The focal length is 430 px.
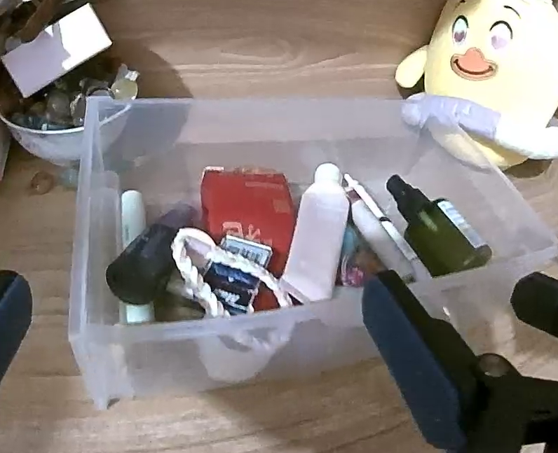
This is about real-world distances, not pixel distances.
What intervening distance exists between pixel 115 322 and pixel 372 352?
135 millimetres

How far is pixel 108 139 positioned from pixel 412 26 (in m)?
0.33

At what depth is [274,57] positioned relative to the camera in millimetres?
379

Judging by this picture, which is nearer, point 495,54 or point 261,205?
point 261,205

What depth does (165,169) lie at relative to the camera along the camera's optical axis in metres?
0.28

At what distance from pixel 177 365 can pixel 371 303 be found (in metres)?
0.09

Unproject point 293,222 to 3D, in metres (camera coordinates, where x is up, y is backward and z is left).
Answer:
(0.002, -0.263, -0.009)

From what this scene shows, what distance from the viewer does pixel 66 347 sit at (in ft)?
0.66

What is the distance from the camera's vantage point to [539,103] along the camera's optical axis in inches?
12.45

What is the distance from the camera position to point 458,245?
0.26m

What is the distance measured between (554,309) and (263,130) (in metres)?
0.21

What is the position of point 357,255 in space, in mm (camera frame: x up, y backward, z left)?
(-20, -277, -51)

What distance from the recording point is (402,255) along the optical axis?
278 mm

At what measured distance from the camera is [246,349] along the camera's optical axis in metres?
0.18

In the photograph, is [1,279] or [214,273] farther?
[214,273]

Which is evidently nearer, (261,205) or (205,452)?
(205,452)

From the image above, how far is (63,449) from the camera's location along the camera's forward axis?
164 mm
